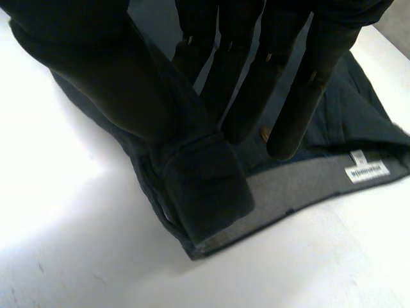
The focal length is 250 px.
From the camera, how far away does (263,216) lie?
0.211m

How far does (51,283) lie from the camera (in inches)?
5.43

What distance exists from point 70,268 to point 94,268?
0.012m

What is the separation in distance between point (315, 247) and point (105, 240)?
171 millimetres

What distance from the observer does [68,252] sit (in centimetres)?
14.7

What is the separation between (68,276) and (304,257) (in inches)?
6.91

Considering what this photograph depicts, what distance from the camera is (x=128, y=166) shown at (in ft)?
0.605

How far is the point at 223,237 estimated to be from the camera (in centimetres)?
19.0

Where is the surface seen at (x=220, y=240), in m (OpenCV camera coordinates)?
(0.013, 0.066, 0.188)

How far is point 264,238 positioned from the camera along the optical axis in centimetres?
20.4

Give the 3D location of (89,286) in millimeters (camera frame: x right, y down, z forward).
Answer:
(-65, 77, 143)

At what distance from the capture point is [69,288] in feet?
0.458

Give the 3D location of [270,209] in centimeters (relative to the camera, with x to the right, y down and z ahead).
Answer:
(5.8, 4.9, 21.6)

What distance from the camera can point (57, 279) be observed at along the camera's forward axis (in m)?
0.139

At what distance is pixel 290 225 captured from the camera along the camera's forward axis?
0.218 metres
